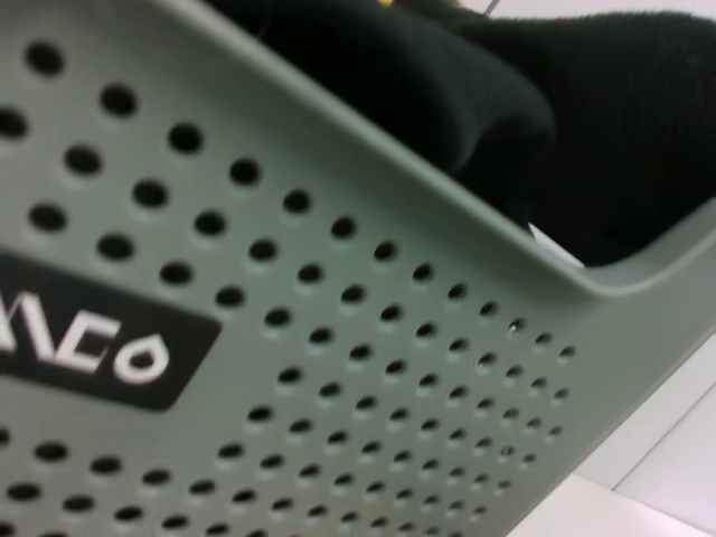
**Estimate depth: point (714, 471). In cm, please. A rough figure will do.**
~68 cm

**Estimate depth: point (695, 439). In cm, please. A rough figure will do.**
~65 cm

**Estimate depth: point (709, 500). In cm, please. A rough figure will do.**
~70 cm

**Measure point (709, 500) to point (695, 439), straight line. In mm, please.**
~101 mm

